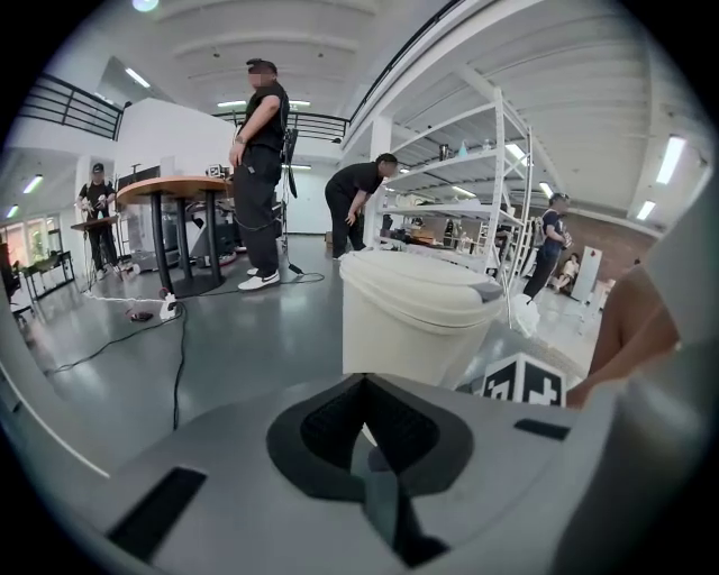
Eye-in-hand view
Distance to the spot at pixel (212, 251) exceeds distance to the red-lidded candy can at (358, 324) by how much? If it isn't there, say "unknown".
unknown
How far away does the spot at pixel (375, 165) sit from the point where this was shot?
Roughly 175.8 centimeters.
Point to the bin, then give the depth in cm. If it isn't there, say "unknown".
(417, 315), 17.1 centimeters
